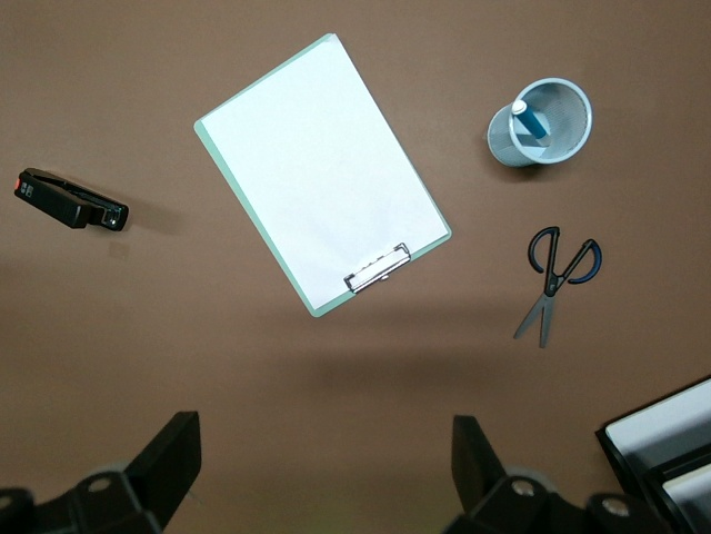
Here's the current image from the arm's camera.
Question: Looking at this photo, what's the depth of the black stapler at [69, 200] (inches)? Leave out the unit.
Answer: 20.0

Question: what is distance of the clipboard at [322, 167] to the camera
In inches, please. Leave out the unit.
Answer: 22.5

Question: In this picture, how far from the camera is the surface at [601, 162] (inches)? Leave out the unit.
Answer: 22.0

Question: distance camera the surface at [464, 433]
In inches, please. Leave out the unit.
Answer: 5.2

